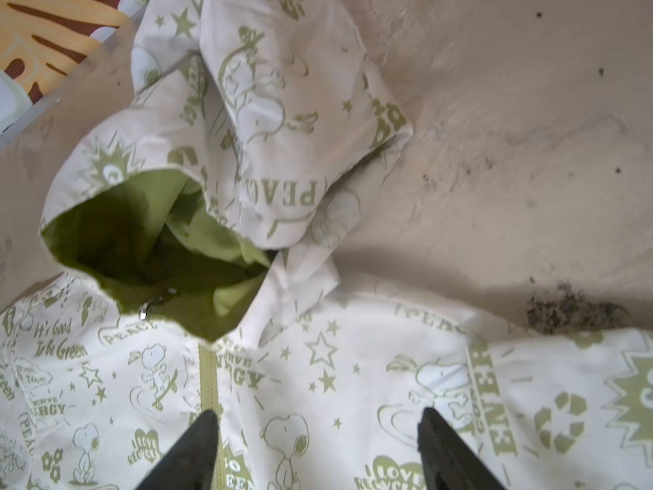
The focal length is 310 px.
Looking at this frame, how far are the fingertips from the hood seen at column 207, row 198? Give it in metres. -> 0.132
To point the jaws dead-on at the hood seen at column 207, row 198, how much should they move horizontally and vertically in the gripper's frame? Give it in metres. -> left 0.065 and up 0.035
